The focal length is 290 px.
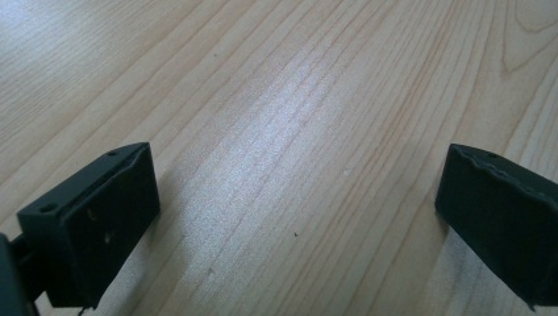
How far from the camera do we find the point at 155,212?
92 mm

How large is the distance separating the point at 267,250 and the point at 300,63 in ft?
0.248

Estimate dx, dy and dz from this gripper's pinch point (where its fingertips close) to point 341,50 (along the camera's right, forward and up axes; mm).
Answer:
(17, 11, 48)

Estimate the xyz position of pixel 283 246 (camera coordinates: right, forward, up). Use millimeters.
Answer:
(1, 91, -28)

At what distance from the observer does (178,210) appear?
0.312 ft

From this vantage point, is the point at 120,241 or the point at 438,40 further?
the point at 438,40

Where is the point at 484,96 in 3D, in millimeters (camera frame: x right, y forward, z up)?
(83, 114, 25)

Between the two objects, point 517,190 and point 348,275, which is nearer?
point 517,190

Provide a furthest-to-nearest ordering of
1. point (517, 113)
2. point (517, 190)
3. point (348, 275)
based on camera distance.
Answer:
point (517, 113)
point (348, 275)
point (517, 190)

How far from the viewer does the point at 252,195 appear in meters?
0.097

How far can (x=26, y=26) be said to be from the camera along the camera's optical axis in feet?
0.408

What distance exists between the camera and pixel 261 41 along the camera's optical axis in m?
0.123

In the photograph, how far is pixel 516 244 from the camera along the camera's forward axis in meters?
0.062

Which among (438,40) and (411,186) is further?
(438,40)

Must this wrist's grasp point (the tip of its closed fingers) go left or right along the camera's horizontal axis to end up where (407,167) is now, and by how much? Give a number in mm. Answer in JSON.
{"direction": "right", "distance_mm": 36}

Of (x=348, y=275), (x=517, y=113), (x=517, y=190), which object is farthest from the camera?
(x=517, y=113)

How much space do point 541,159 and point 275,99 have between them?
101 millimetres

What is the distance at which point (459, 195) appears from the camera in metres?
0.078

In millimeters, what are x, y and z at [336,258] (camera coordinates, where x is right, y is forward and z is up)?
(18, 90, -32)

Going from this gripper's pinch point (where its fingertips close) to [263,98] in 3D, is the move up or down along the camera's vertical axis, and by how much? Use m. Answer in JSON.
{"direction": "up", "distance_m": 0.025}

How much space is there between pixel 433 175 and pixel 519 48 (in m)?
0.078

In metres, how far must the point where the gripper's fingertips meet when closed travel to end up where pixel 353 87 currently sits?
0.037

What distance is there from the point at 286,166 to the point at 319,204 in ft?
0.058

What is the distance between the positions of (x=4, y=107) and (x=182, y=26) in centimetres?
7.5

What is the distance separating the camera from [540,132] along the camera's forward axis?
0.356 ft

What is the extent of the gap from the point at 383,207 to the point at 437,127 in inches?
1.58

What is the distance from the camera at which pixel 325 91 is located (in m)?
0.114
